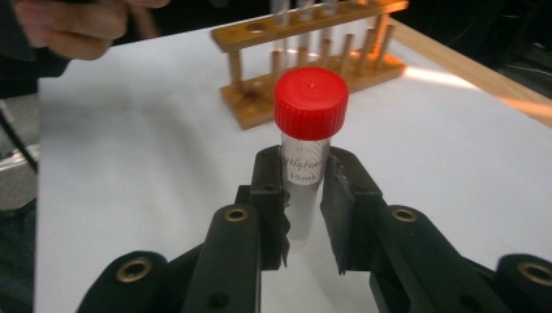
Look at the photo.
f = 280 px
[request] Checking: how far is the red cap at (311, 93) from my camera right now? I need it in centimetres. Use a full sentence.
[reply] The image puts the red cap at (311, 93) at a depth of 6cm.
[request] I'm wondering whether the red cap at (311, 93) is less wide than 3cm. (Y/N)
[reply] Y
